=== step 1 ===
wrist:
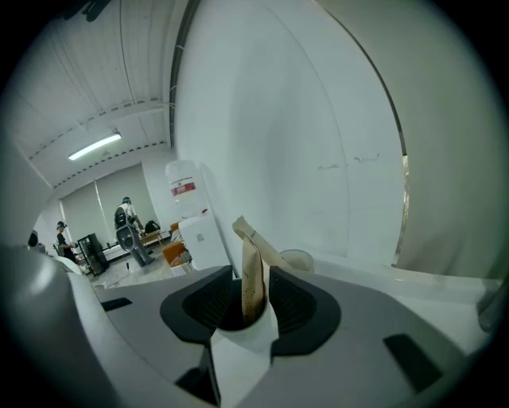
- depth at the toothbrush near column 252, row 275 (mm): 112
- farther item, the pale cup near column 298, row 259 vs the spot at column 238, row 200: spot at column 238, row 200
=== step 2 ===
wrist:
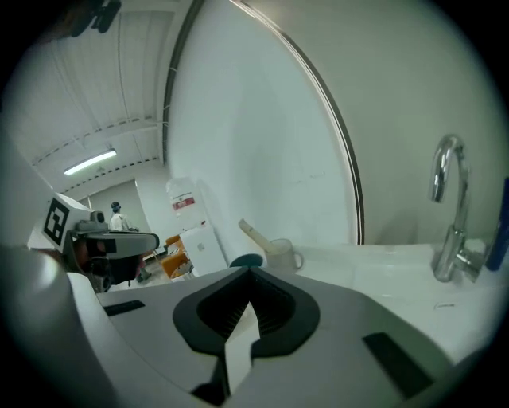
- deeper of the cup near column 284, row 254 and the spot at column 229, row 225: spot at column 229, row 225
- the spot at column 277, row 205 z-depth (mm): 434
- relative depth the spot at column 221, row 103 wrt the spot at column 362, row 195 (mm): 266
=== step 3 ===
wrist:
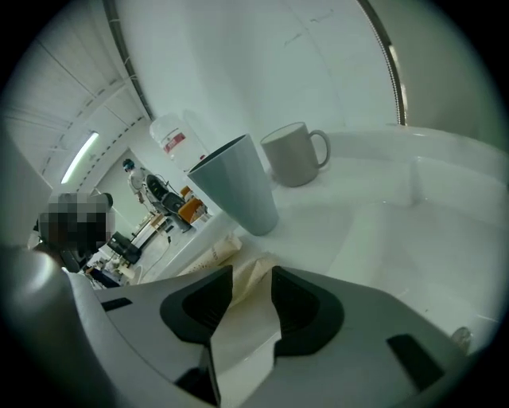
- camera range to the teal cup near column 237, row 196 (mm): 118
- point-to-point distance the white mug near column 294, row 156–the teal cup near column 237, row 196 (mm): 113
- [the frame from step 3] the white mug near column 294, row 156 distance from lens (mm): 167
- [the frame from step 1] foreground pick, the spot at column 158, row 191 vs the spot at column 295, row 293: spot at column 295, row 293
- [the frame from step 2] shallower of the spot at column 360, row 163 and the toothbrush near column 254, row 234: spot at column 360, row 163
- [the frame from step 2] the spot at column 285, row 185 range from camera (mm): 380
